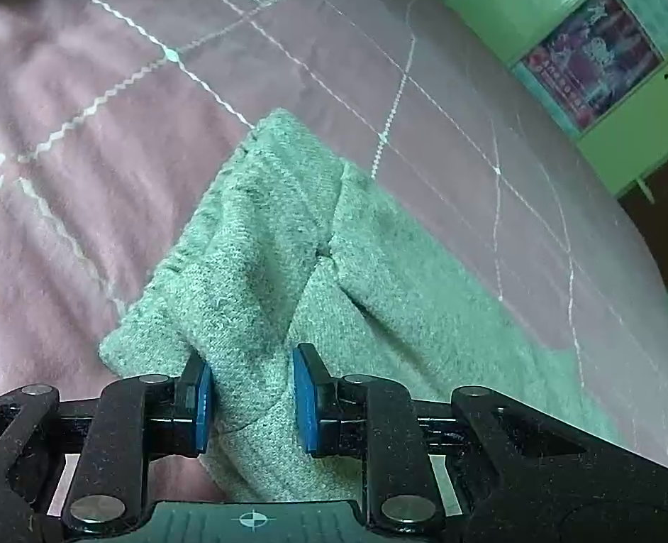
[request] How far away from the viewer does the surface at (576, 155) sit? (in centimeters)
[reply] Roughly 126.5 cm from the viewpoint.
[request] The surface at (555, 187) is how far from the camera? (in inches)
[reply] Maybe 31.4 in.
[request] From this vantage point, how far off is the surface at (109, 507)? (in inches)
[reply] Around 2.4 in.
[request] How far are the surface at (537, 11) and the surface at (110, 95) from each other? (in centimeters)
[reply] They're about 189.6 cm apart.
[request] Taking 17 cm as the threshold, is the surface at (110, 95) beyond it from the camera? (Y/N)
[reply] Y
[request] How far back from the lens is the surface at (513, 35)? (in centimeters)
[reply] Maybe 175.8 cm.
